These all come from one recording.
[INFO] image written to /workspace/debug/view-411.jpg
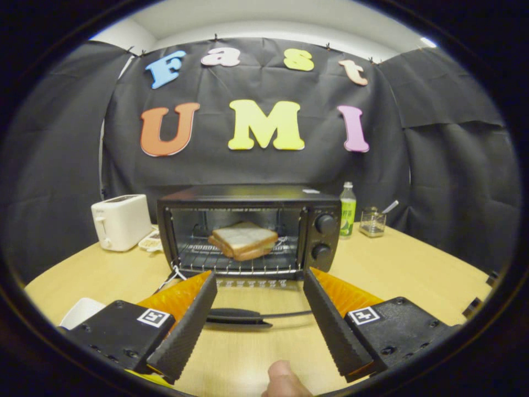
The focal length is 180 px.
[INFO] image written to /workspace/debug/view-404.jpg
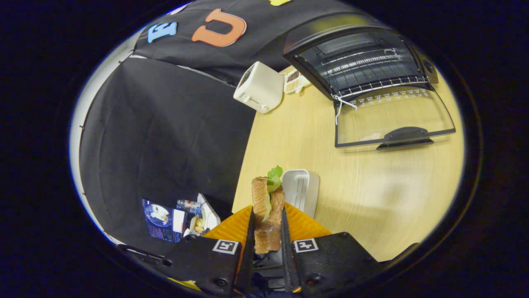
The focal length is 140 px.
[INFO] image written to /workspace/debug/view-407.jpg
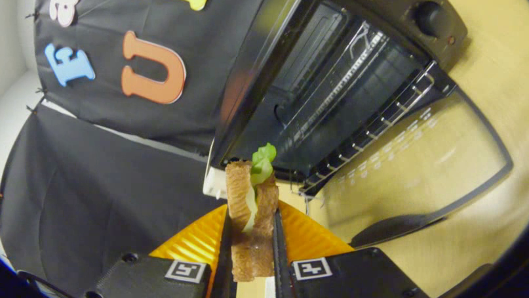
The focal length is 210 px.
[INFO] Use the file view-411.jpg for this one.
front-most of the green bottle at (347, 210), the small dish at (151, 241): The small dish
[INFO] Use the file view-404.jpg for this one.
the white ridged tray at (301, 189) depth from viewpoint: 307 millimetres
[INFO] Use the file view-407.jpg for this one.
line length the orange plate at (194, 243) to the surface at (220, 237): 14 millimetres
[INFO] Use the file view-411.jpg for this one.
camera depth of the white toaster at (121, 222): 383 millimetres
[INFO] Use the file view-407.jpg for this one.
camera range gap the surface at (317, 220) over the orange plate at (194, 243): 300 millimetres
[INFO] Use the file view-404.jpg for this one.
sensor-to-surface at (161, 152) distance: 590 millimetres
